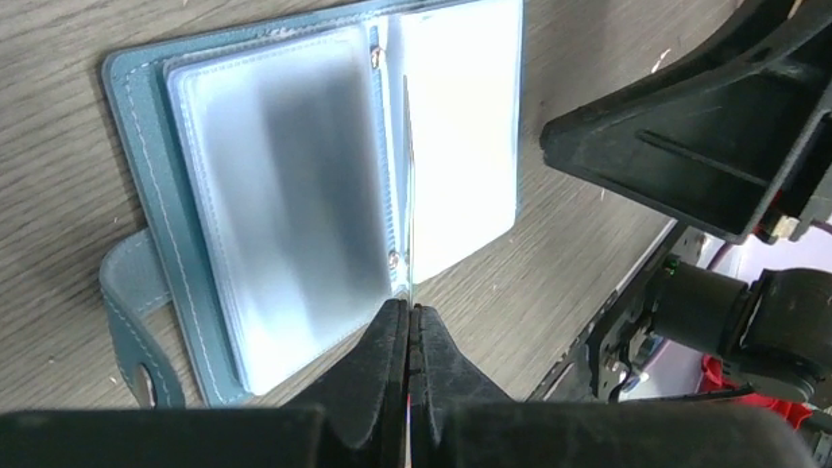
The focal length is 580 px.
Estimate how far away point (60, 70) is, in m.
0.117
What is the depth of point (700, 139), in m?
0.215
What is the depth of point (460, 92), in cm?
20.2
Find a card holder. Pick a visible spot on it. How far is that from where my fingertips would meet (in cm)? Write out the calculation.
Where the fingertips would meet: at (405, 308), depth ≈ 14.9 cm
Card holder: at (317, 127), depth ≈ 16.1 cm
Ahead = object depth − fingertip depth = 16.1 − 14.9 = 1.2 cm
Right of the fingertips ≈ -2.5 cm
Down from the fingertips ≈ -4.9 cm
Straight-line distance = √(ahead² + right² + down²) = √(1.2² + (-2.5)² + (-4.9)²) = 5.6 cm
